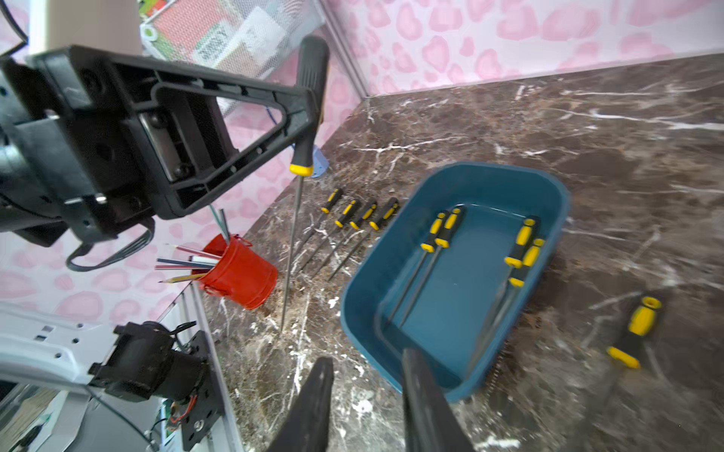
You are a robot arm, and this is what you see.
1. right shift needed to reach the file at (312, 71)? Answer yes or no.
no
2. Which way in the onboard image, up or down, gets the tool pointing at the file at (312, 71)?
up
3. Given the gripper's current pointing direction, how far ahead of the fingertips is the file at (312, 71)?
87 mm
